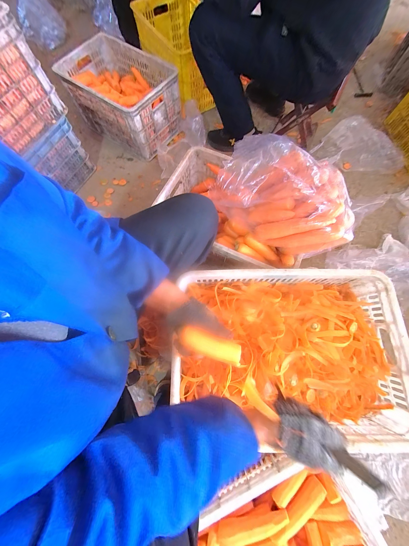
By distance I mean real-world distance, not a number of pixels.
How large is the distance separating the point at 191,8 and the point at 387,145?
1.347 metres

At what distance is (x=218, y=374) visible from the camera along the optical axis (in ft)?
1.650

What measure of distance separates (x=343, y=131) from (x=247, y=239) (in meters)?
0.950

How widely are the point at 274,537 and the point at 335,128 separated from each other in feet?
5.194

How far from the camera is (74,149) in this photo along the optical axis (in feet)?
2.983

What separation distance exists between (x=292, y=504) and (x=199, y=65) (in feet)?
4.644

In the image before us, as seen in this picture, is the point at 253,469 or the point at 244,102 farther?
the point at 244,102

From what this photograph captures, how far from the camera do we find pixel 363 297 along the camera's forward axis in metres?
0.614

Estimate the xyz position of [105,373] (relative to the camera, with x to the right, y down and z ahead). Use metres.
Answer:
(-0.128, 0.130, 0.247)

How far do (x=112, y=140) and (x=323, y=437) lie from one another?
1.449 meters

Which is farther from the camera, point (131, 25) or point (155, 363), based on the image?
point (131, 25)

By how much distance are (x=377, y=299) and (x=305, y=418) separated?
0.465 metres

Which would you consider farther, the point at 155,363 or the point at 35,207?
the point at 155,363

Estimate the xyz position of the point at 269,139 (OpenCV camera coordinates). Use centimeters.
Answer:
(17.8, -36.7, 52.6)

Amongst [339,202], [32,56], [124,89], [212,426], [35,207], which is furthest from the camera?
[124,89]

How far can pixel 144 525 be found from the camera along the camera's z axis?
0.206 meters

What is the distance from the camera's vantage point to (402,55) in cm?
104.6

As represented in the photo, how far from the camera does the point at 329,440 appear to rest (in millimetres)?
303

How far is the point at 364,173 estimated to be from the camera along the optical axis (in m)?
1.025

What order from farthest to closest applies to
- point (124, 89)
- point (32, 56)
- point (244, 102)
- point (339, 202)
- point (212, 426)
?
1. point (124, 89)
2. point (244, 102)
3. point (32, 56)
4. point (339, 202)
5. point (212, 426)

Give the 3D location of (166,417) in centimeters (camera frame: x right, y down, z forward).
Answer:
(-5.8, 22.3, 29.4)

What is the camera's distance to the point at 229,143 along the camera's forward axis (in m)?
1.037

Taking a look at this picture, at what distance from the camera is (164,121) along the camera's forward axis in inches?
39.23
